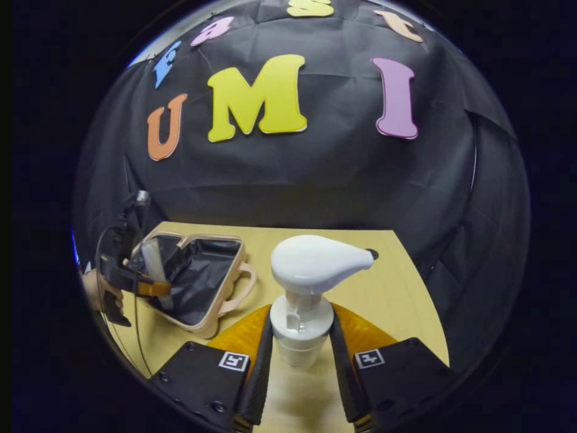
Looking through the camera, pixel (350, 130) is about 57 cm away.
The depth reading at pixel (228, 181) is 73 cm.
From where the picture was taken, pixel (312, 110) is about 56 cm away.
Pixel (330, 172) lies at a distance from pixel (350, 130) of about 18 cm.
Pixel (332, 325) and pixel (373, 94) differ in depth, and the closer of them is pixel (332, 325).
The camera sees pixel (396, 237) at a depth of 66 cm.
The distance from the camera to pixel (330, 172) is 65 cm.
